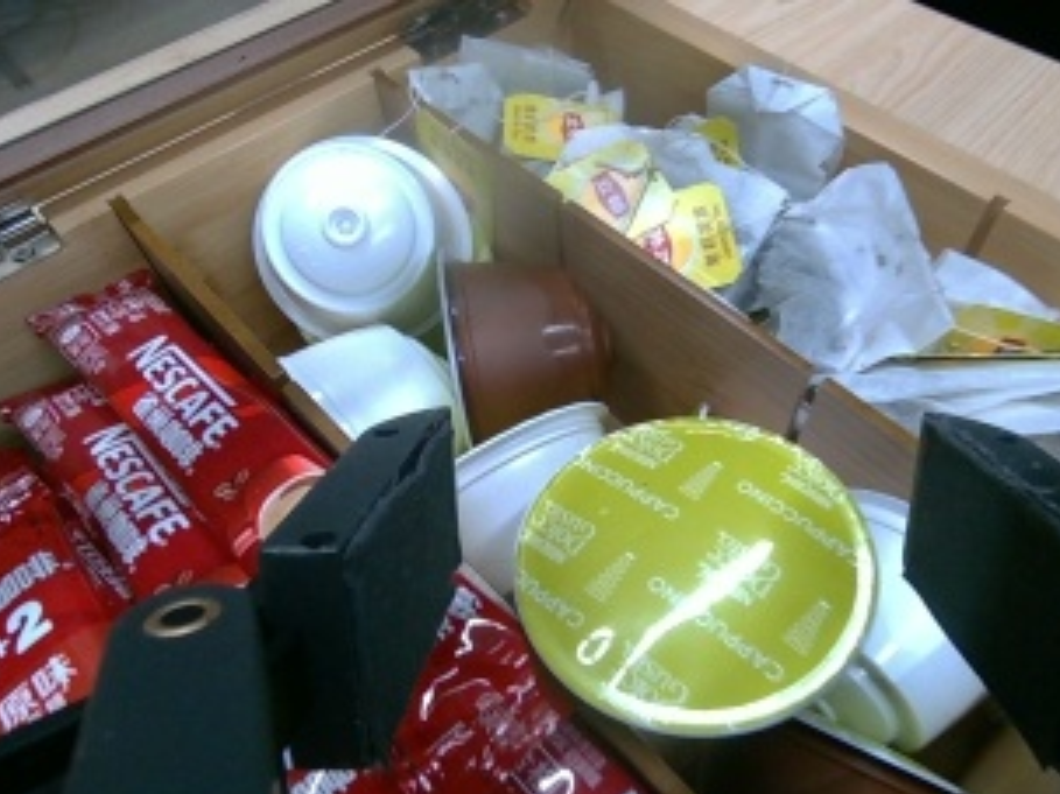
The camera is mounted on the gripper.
If I'm looking through this camera, how far away is the lid at (697,568) in mm? No need to be exact.
109 mm
How wide do my fingers need to spread to hold the lid at (697,568) in mm? No need to be exact.
51 mm
